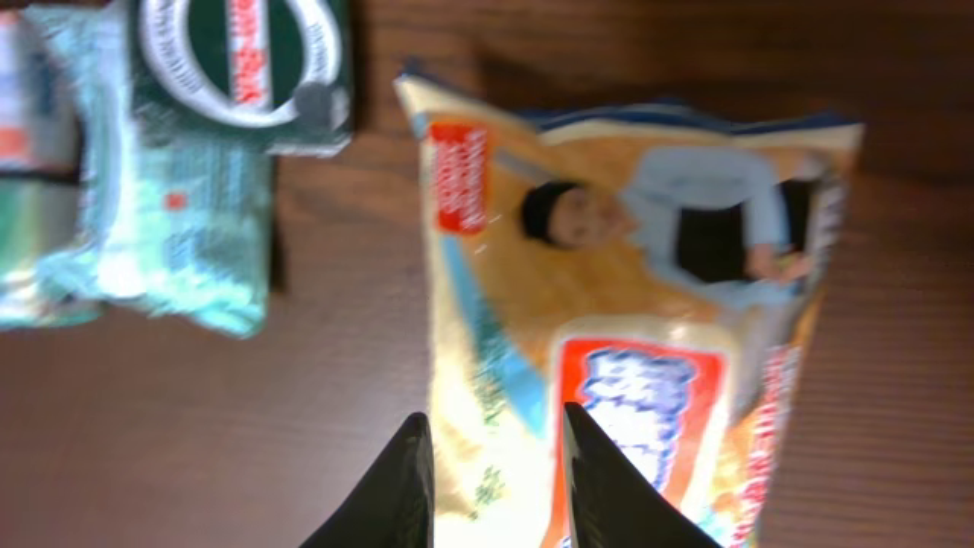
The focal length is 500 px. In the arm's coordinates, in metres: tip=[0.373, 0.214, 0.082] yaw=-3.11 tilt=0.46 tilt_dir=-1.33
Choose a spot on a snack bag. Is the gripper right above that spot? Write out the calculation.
Snack bag: at (633, 221)
Spot straight below the gripper: (507, 372)
Offset right in the image ≈ 0.037 m
Offset up in the image ≈ 0.050 m
Image right, in the arm's axes = (cos(yaw), sin(yaw)) = (cos(-3.11), sin(-3.11)) = (-1.000, -0.032)
Image up, in the arm's axes = (-sin(yaw), cos(yaw)) = (0.032, -1.000)
Move = offset right × image right + offset up × image up = 0.037 × (-1.000, -0.032) + 0.050 × (0.032, -1.000) = (-0.035, -0.051) m
Goal = tip + move = (0.373, 0.214) + (-0.035, -0.051) = (0.338, 0.163) m
Length of the move = √((-0.035)² + (-0.051)²) = 0.062 m
Lined up (within 0.02 m)? 0.062 ≥ 0.02, so no
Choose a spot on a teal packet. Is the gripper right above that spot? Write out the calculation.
Teal packet: at (168, 256)
Spot straight below the gripper: (507, 372)
Offset right in the image ≈ -0.108 m
Offset up in the image ≈ 0.040 m
Image right, in the arm's axes = (cos(yaw), sin(yaw)) = (cos(-3.11), sin(-3.11)) = (-1.000, -0.032)
Image up, in the arm's axes = (-sin(yaw), cos(yaw)) = (0.032, -1.000)
Move = offset right × image right + offset up × image up = -0.108 × (-1.000, -0.032) + 0.040 × (0.032, -1.000) = (0.109, -0.037) m
Goal = tip + move = (0.373, 0.214) + (0.109, -0.037) = (0.482, 0.177) m
Length of the move = √(0.109² + (-0.037)²) = 0.115 m
Lined up (within 0.02 m)? 0.115 ≥ 0.02, so no
